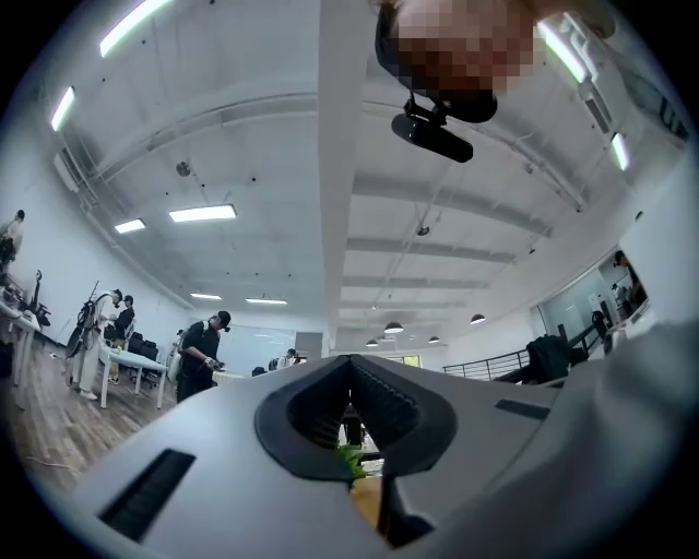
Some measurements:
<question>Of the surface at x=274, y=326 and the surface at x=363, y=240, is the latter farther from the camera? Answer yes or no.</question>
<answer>no</answer>
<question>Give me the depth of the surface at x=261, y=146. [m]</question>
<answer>approximately 1.84 m</answer>
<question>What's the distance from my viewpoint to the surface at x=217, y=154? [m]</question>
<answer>approximately 1.78 m</answer>
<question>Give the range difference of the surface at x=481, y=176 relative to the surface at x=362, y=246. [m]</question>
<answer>approximately -1.60 m</answer>
